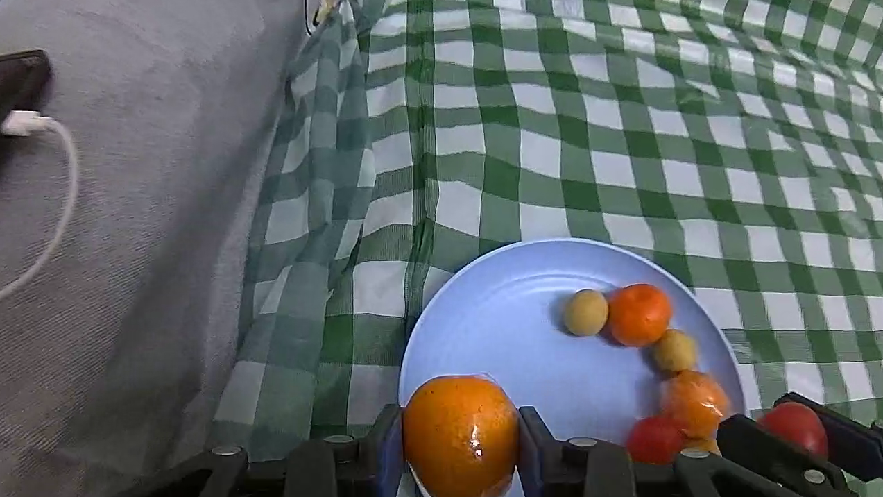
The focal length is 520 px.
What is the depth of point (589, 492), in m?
0.081
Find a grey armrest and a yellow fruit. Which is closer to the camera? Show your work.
Grey armrest: pixel (131, 177), depth ≈ 18.4 cm
Yellow fruit: pixel (585, 314), depth ≈ 28.5 cm
Compare the depths: 18.4 < 28.5
Closer to the camera: grey armrest
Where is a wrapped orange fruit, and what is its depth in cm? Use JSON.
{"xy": [694, 402], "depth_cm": 25.4}
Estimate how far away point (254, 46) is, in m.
0.280
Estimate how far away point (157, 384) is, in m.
0.205
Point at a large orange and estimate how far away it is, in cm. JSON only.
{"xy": [460, 441], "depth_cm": 12.8}
